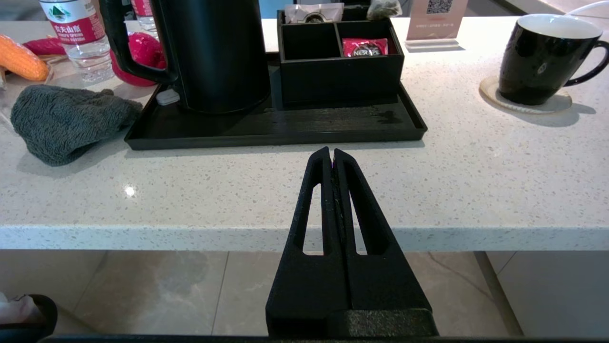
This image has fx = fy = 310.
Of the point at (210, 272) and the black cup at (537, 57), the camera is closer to the black cup at (537, 57).
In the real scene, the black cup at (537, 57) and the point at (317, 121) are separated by 289 millimeters, point to point.
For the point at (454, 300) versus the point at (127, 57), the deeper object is the point at (454, 300).
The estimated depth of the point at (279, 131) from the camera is 381 millimeters.
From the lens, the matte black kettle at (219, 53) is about 358 millimeters away.
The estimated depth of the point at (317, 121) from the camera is 398 millimeters.
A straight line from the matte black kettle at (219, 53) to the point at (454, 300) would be 1110 millimeters long.
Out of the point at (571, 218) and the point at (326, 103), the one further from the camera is the point at (326, 103).
